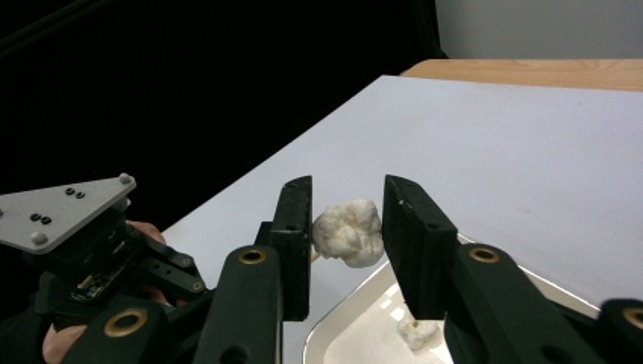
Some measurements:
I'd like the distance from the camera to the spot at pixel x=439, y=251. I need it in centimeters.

approx. 7.3 centimeters

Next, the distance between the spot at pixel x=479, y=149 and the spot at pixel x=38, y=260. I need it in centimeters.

approx. 36.5 centimeters

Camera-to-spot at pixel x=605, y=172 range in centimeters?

approx. 25.5 centimeters

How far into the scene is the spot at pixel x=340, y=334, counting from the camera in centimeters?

approx. 24.7 centimeters

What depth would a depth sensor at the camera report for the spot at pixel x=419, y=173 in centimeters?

approx. 35.3 centimeters

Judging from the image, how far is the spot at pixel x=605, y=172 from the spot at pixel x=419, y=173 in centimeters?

approx. 15.3 centimeters

